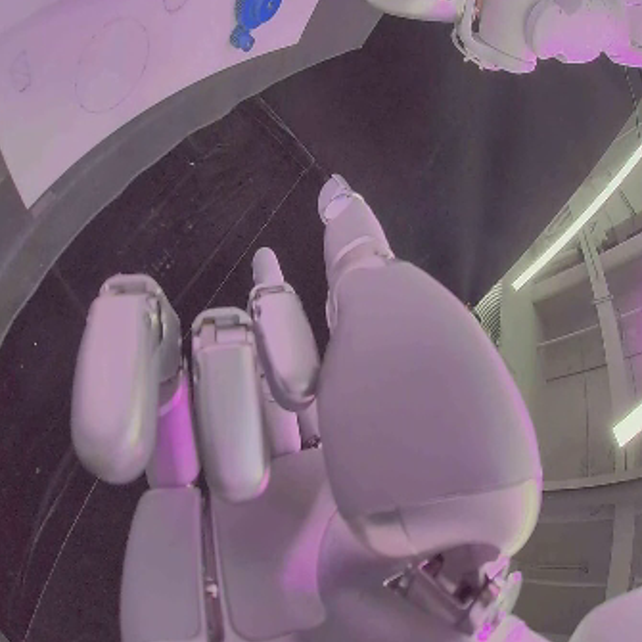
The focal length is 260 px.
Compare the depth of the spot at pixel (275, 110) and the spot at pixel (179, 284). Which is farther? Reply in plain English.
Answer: That would be the spot at pixel (275, 110).
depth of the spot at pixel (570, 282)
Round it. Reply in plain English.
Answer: Around 189 cm.
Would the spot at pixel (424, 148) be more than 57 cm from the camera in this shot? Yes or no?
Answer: Yes
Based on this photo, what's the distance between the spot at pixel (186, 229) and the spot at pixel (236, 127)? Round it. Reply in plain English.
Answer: roughly 36 cm
